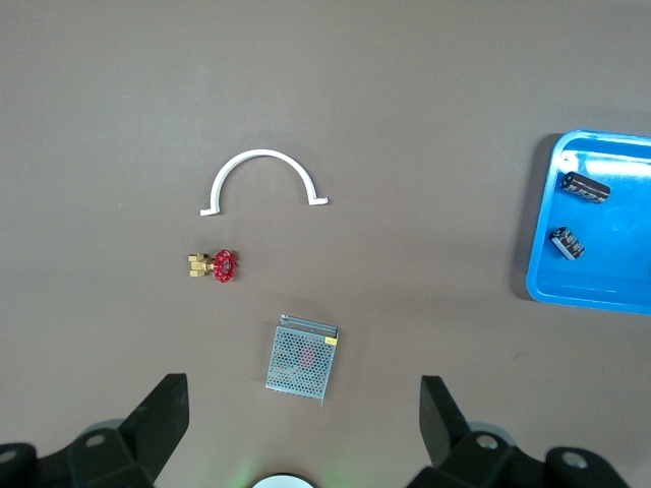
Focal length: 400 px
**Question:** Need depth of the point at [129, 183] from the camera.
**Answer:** 63.7 cm

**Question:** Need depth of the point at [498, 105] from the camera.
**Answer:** 59.7 cm

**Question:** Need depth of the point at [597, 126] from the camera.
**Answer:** 59.7 cm

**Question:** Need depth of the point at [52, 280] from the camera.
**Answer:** 67.0 cm

